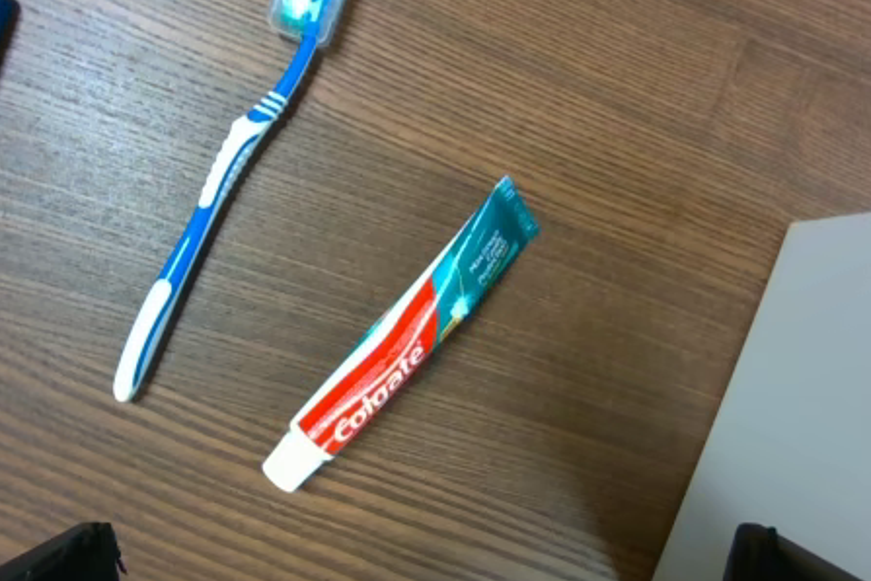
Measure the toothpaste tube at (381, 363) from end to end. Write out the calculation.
Physical size ≈ 14.3 cm
Edges: (275, 484), (523, 203)
Apparent size = √((523 - 275)² + (484 - 203)²) = 375 px
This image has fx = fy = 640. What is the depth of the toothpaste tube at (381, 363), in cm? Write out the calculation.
Distance from the camera = focal length · physical size / apparent size = 640 · 14.3 / 375 = 24.4 cm
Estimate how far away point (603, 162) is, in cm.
26.0
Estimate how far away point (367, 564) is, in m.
0.26
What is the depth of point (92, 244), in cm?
23.7
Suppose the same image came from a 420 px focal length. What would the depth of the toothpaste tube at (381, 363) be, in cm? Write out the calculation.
Distance from the camera = focal length · physical size / apparent size = 420 · 14.3 / 375 = 16.0 cm
